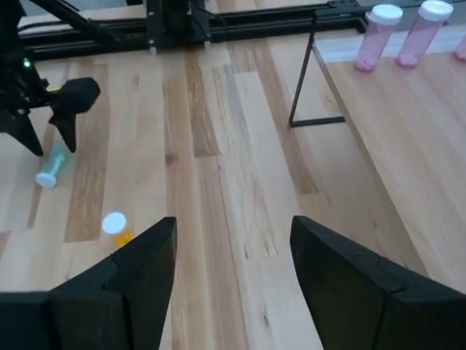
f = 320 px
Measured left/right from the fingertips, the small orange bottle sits 0.107 meters left.
